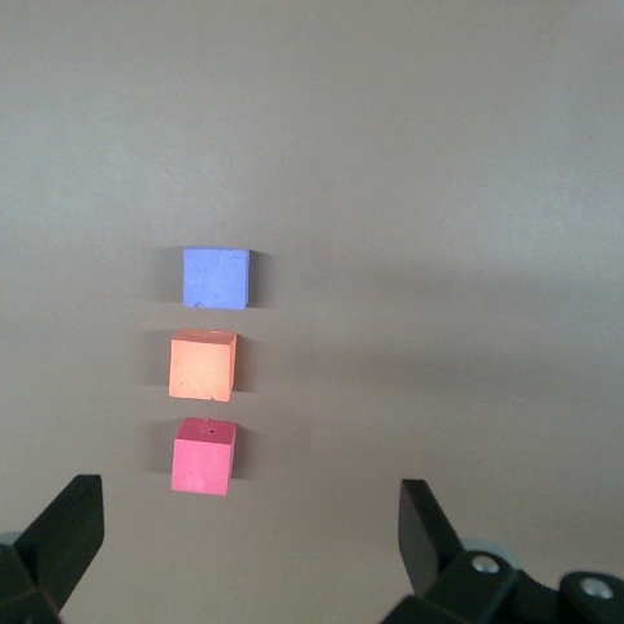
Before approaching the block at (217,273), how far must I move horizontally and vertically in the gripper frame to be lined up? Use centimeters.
Left: 5.5 centimeters, up: 7.6 centimeters.
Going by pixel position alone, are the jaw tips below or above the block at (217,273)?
Below.
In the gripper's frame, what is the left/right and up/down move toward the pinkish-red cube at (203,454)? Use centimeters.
Left: 7.5 centimeters, down: 11.4 centimeters.
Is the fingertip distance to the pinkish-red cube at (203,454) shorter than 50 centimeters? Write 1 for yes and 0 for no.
1
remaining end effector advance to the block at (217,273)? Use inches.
13.4 inches.
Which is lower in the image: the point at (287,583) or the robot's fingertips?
The point at (287,583).
